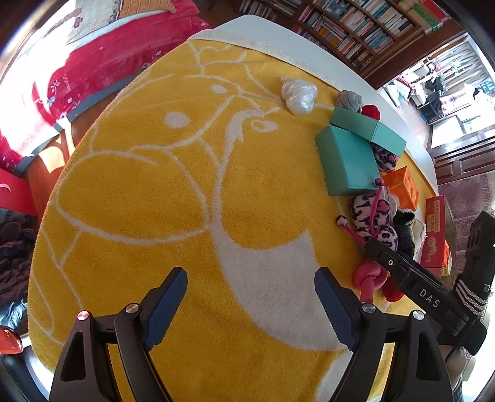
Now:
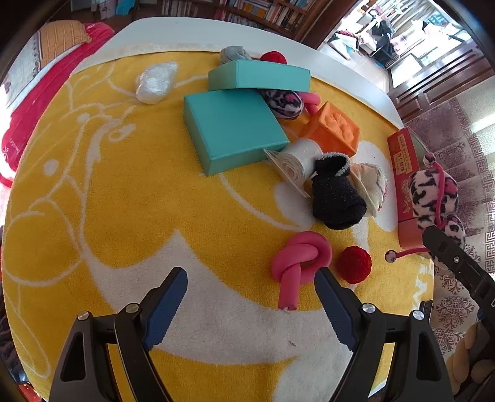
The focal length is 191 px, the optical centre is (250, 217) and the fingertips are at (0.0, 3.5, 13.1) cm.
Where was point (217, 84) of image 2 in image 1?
[349, 126]
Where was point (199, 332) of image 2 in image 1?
[299, 316]
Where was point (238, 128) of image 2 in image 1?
[361, 169]
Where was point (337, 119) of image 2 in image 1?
[410, 182]
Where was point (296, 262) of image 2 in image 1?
[370, 274]
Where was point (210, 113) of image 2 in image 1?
[346, 150]
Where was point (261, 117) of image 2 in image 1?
[372, 166]
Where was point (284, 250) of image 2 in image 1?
[367, 264]
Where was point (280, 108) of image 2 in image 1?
[381, 162]
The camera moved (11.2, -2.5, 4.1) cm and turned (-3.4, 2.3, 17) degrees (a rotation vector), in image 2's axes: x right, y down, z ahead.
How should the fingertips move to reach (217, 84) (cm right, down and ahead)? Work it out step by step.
Match in image 1: (349, 126)
Lens distortion: too large to triangulate
Estimated depth: about 16.4 cm
Right of the camera: about -3.5 cm
Down from the camera: about -14.1 cm
From the fingertips = (right, down, depth) - fingertips = (-3.5, -14.1, 16.4) - (0.0, 3.5, 13.1) = (-3.5, -17.6, 3.3) cm
Would closing now pinch that exact spot? no
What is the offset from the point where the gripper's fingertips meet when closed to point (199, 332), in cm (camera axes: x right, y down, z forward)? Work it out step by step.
Match in image 1: (299, 316)
Lens distortion: too large to triangulate
Estimated depth: about 13.9 cm
Right of the camera: about -4.4 cm
Down from the camera: about 9.9 cm
From the fingertips = (right, down, depth) - fingertips = (-4.4, 9.9, 13.9) - (0.0, 3.5, 13.1) = (-4.4, 6.4, 0.8) cm
Would closing now pinch that exact spot? no
